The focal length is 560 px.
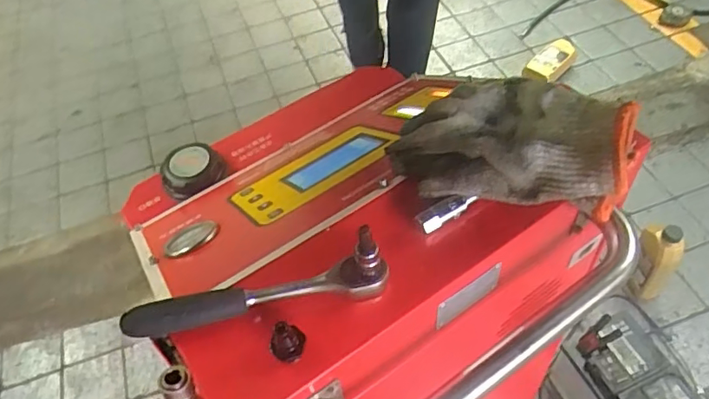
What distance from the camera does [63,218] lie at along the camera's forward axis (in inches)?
69.59

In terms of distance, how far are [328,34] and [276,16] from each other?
10.19 inches

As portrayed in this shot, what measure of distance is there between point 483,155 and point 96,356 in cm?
131.6

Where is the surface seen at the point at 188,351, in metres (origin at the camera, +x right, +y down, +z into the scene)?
(-0.119, 0.109, 0.405)

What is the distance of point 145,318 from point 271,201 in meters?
0.193

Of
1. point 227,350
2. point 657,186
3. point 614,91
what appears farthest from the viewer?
point 614,91

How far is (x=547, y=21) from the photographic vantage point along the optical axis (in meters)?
1.977

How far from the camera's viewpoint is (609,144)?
393 mm

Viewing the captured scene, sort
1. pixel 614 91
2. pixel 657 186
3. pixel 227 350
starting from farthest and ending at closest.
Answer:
pixel 614 91, pixel 657 186, pixel 227 350

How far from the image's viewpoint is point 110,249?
1.670 meters

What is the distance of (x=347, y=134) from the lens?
639 mm

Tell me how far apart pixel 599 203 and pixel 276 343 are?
26.0cm

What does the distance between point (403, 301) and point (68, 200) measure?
64.75 inches

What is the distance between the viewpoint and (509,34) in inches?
77.69

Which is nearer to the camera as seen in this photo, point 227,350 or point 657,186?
point 227,350

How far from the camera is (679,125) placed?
168.8 cm

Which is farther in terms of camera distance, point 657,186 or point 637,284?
point 657,186

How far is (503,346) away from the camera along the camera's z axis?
418mm

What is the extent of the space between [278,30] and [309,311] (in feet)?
6.124

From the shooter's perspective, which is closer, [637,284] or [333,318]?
[333,318]

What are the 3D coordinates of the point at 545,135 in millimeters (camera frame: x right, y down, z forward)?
(146, -49, 432)

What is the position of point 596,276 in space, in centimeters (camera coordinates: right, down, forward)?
(19.1, 6.0, 44.4)

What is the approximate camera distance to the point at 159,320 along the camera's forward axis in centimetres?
38.8
